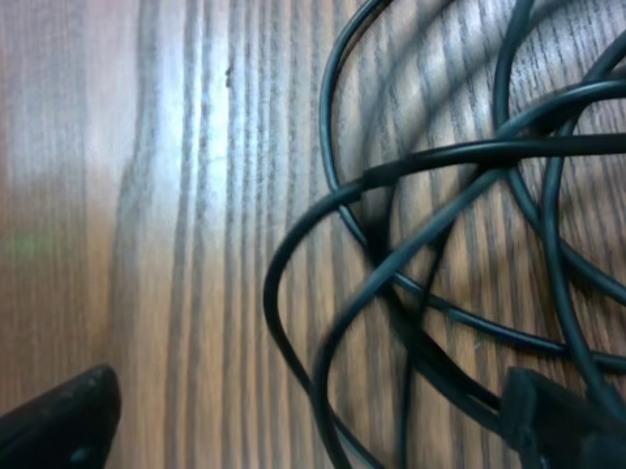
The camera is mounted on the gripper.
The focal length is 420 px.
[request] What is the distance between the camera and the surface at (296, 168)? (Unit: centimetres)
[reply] 13.6 cm.
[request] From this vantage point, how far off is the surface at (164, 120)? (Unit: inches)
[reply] 6.1 in.
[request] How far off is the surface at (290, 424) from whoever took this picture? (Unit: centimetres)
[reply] 12.9 cm.
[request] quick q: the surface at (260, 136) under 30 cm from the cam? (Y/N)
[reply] Y.
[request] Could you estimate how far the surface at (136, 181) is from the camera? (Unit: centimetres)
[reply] 15.6 cm.
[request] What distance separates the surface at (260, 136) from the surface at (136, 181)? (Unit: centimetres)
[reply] 5.2 cm.
